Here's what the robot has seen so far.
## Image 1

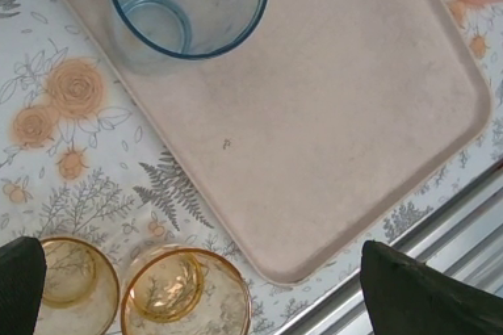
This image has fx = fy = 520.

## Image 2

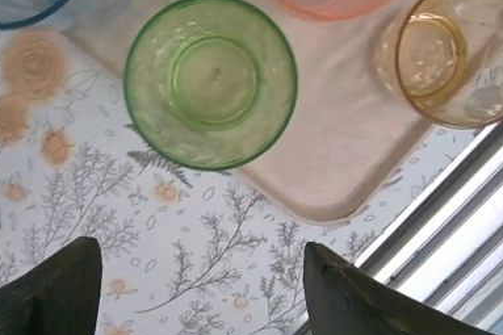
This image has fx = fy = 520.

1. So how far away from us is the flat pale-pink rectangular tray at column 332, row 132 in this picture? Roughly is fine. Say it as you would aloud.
Thirty-four centimetres.
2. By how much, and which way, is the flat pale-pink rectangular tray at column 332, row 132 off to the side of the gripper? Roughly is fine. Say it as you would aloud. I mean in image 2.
Right: nine centimetres.
